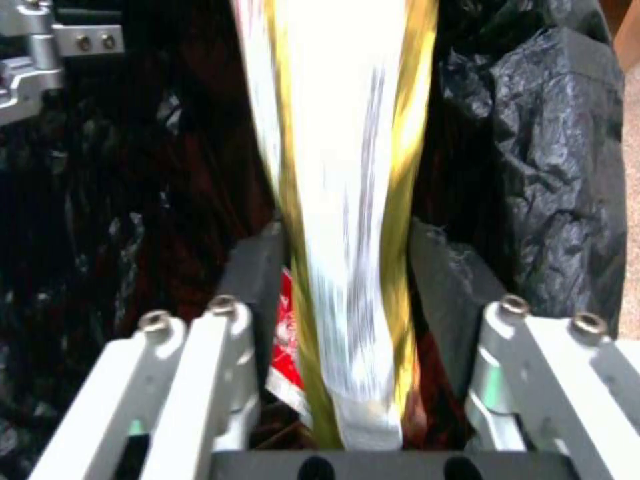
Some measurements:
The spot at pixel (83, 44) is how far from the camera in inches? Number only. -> 6.1
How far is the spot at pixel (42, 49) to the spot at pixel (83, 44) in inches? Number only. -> 0.7
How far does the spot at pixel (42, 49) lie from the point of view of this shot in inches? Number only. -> 5.6
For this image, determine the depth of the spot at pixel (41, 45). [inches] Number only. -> 5.6
